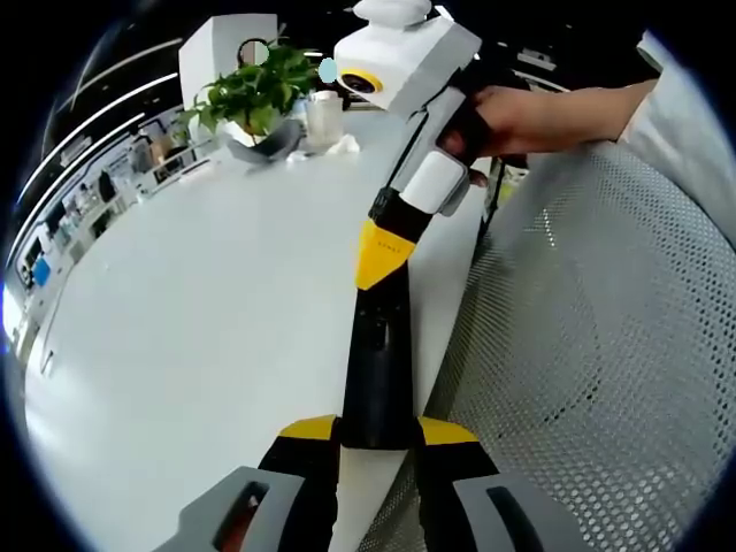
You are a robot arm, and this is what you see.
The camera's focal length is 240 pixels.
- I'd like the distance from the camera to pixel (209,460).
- Approximately 9.9 centimeters.
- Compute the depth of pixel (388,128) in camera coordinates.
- 66.4 centimeters.
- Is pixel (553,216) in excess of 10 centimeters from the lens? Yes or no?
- yes
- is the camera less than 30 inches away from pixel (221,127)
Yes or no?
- yes
